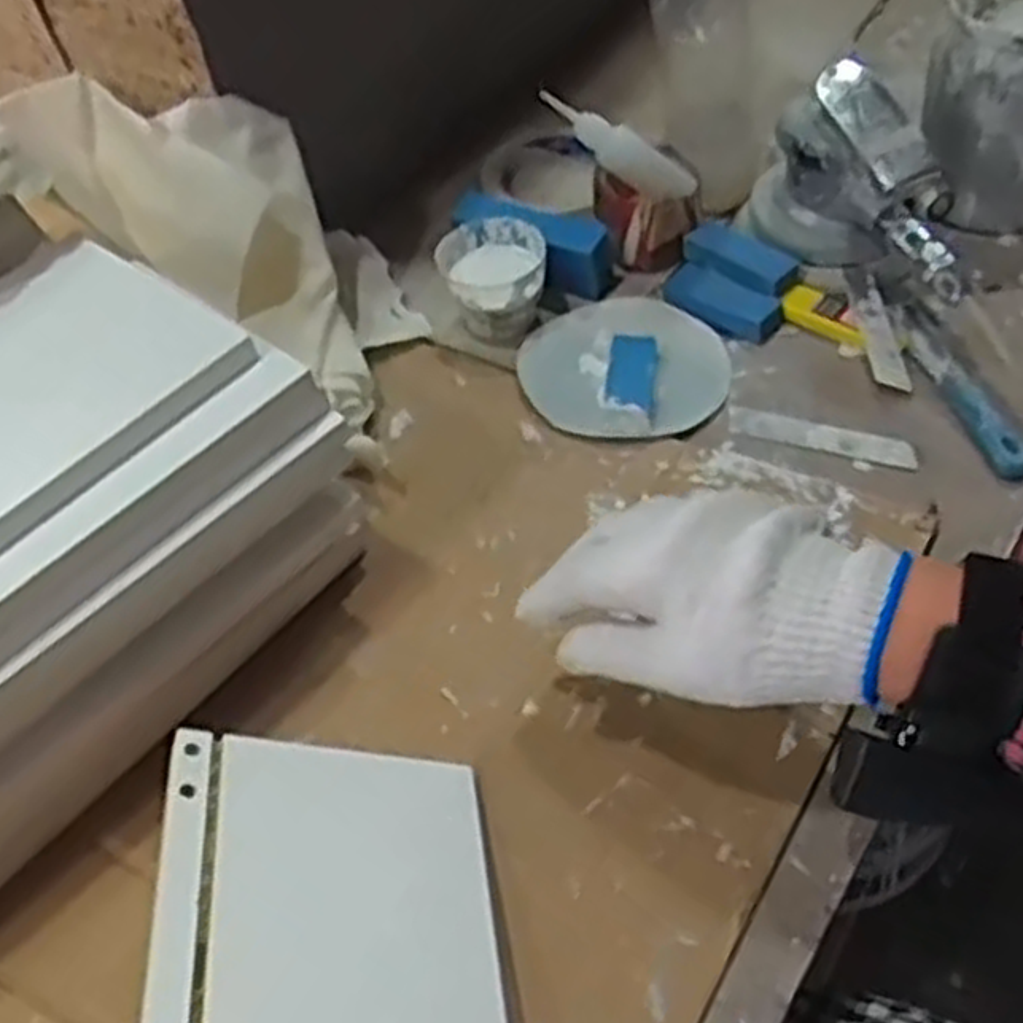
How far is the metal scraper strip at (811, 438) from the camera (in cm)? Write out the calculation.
Edges: (727, 419), (917, 459)
True size ≈ 10.2 cm
Apparent size = √((917 − 727)² + (459 − 419)²) = 194 px
Focal length ≈ 1150 px
Depth = focal length × true size / apparent size = 1150 × 10.2 / 194 = 60.5 cm
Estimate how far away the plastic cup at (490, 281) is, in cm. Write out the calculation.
Edges: (490, 217), (490, 344)
True size ≈ 7.4 cm
Apparent size = 344 − 217 = 127 px
Depth = focal length × true size / apparent size = 1150 × 7.4 / 127 = 67.0 cm
